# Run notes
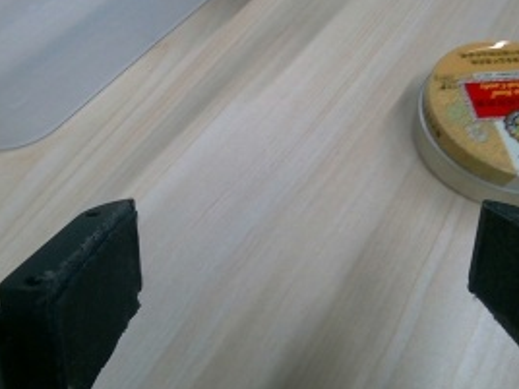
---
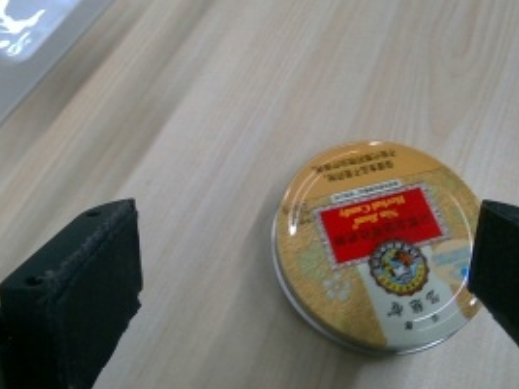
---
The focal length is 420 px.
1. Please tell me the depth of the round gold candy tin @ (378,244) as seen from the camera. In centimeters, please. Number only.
13.0
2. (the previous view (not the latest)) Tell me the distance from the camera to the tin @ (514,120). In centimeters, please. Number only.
15.5
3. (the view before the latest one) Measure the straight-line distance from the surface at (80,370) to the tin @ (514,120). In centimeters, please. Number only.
16.2
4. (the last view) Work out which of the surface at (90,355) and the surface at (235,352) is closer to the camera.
surface at (90,355)
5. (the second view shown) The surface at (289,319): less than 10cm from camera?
No
